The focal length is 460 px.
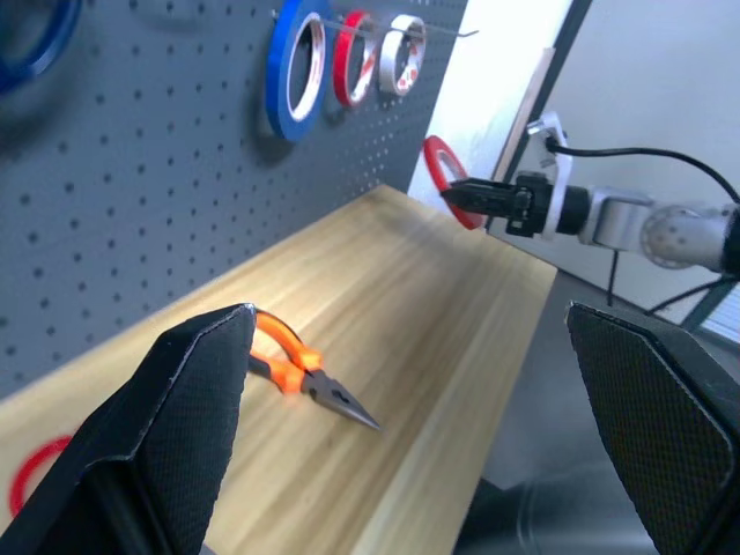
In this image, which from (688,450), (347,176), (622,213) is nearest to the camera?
(688,450)

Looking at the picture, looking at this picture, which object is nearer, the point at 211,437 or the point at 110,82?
the point at 211,437

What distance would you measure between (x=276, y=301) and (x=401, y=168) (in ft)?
1.30

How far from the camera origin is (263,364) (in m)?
0.36

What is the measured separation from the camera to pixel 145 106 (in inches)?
10.87

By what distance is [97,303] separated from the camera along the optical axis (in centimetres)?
32.0

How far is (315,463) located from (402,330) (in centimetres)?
17.5

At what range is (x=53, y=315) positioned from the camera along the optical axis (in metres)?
0.29

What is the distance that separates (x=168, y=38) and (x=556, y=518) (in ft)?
1.53

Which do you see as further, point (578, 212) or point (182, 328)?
point (578, 212)

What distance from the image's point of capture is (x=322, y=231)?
0.56m

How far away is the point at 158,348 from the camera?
75 mm

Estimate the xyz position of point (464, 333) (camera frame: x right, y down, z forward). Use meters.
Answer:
(0.103, 0.058, 0.485)

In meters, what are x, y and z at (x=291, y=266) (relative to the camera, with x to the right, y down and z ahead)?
(-0.081, -0.014, 0.490)

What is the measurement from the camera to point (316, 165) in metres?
0.50

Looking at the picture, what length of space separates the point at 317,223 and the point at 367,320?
17.1 centimetres

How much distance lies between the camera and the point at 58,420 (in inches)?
11.65

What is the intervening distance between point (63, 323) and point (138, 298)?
0.06 m

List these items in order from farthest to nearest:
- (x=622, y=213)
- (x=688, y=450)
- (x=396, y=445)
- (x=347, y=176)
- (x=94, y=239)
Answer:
(x=347, y=176) > (x=622, y=213) > (x=396, y=445) > (x=94, y=239) > (x=688, y=450)

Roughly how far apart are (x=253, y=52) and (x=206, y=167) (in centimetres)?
9.2

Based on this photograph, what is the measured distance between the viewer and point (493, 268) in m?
0.61

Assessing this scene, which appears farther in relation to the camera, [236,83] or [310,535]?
[236,83]

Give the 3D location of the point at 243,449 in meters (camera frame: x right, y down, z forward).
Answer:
(-0.087, 0.120, 0.319)
